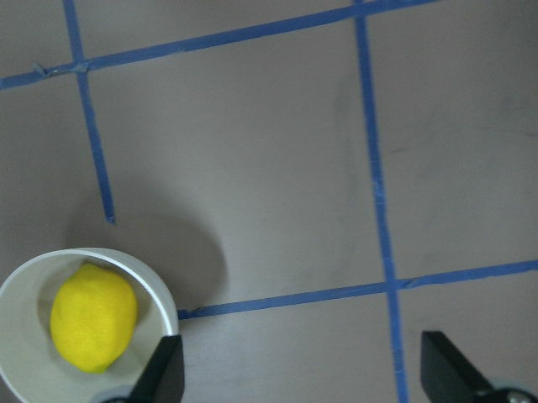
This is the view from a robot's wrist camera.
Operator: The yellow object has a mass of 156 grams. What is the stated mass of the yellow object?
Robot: 156 grams
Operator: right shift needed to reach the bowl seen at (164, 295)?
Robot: No
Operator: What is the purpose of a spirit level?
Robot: A spirit level is used to check whether a surface is perfectly horizontal or vertical.
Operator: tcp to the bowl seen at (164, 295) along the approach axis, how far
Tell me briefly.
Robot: About 5.9 in along the axis.
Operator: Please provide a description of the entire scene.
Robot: A plain greyish surface is divided by strips of blue tape that cross to form a loose grid. At the lower left, a white round container holds a bumpy yellow object. Dark gripper parts are visible along the bottom edge of the image.
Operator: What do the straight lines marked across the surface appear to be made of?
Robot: Blue adhesive tape
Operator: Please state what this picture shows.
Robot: The picture shows a white round container with a yellow object inside it, resting on a grey surface marked with blue tape, with dark gripper fingers at the bottom edge.
